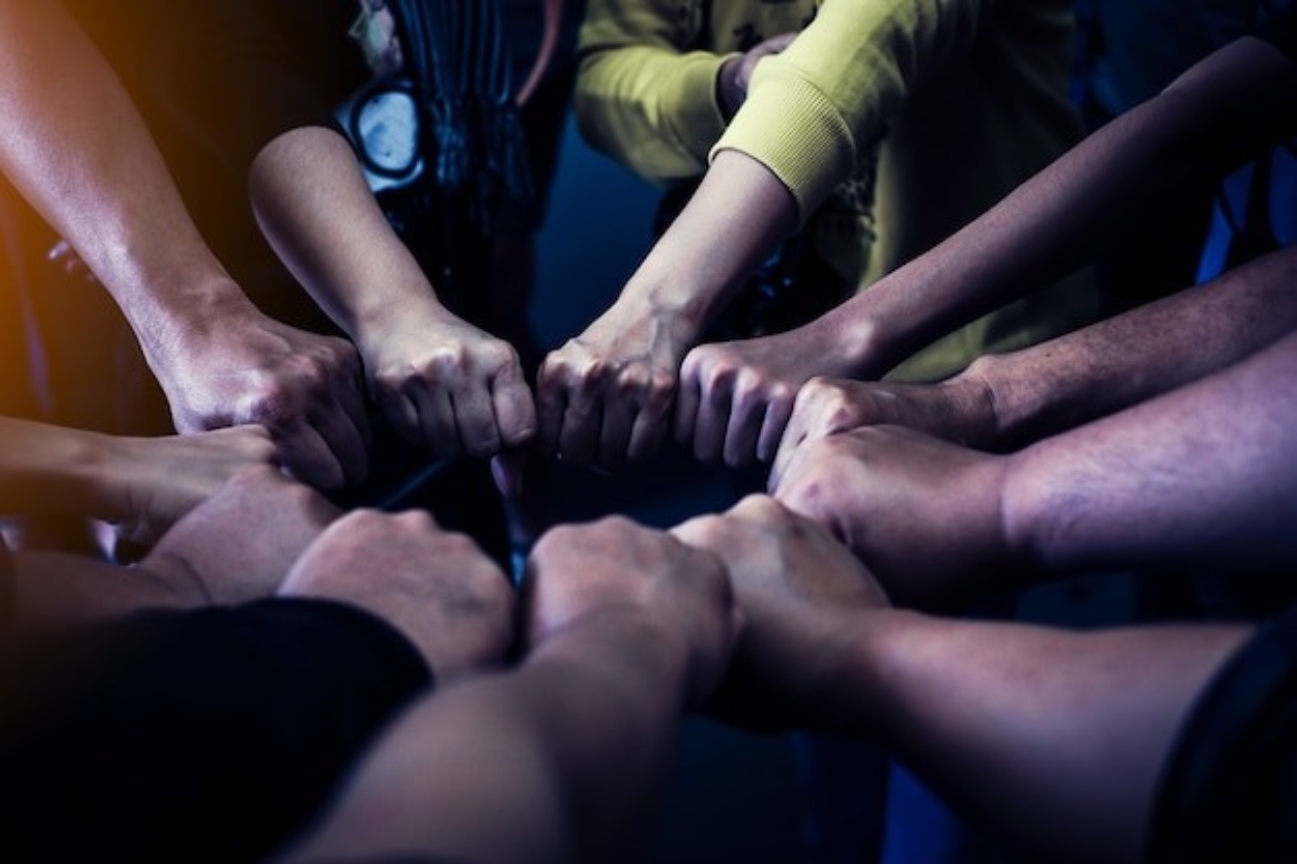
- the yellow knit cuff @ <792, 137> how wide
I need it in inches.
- 3.3 in.
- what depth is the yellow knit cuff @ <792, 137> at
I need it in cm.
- 118.9 cm.
